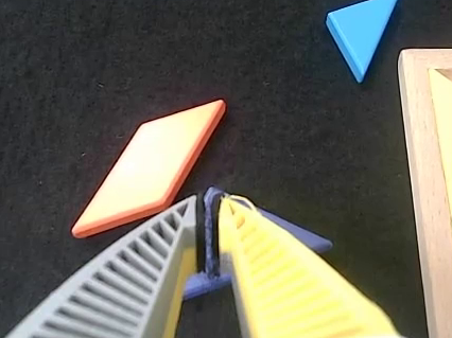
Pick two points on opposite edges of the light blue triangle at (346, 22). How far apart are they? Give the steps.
Actual span: about 2.5 cm
Opposite edges: (327, 14), (381, 38)
Span in the image = sqrt((381 - 327)^2 + (38 - 14)^2) = 59 px
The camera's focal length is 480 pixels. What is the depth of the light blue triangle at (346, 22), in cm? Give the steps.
Depth = focal length * actual span / span in the image = 480 * 2.5 / 59 = 20.3 cm
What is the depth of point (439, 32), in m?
0.205
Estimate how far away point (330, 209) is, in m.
0.177
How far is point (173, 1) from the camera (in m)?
0.228
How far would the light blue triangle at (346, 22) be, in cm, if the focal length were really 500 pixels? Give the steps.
Depth = focal length * actual span / span in the image = 500 * 2.5 / 59 = 21.2 cm
